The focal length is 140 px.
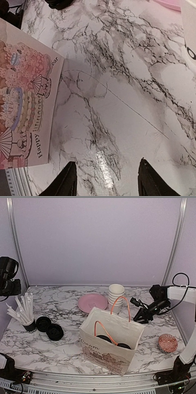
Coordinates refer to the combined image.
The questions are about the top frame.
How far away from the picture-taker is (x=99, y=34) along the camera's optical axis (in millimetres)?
246

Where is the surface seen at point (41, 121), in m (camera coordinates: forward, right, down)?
(0.224, -0.096, 0.039)

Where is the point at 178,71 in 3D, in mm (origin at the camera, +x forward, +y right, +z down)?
(167, 109, -36)

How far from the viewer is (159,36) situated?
0.190 meters

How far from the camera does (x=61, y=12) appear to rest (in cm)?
33.5

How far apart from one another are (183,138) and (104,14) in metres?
0.263

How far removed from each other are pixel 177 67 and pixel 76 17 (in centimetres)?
25.4

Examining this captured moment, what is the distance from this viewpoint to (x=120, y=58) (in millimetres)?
213

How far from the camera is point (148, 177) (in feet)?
0.224

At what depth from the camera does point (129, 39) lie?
213mm

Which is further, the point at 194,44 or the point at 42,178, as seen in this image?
the point at 42,178

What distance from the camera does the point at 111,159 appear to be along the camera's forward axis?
0.600 ft

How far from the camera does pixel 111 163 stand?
0.596ft

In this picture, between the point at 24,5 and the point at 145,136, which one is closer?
the point at 145,136

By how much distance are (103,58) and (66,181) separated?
0.647 ft

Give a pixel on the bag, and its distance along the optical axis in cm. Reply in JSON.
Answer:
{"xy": [15, 90], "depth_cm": 18.1}

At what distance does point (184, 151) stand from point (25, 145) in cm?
22.6

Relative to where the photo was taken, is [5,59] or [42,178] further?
[42,178]
